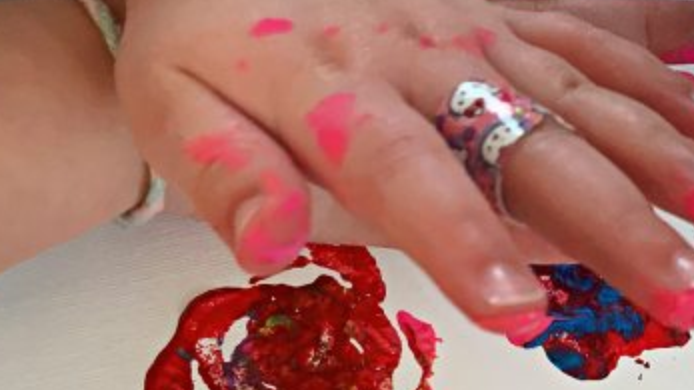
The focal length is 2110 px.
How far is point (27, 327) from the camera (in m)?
0.365
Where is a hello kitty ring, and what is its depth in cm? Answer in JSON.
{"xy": [487, 131], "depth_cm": 28.8}
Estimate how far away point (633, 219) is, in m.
0.276
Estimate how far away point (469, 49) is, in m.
0.306
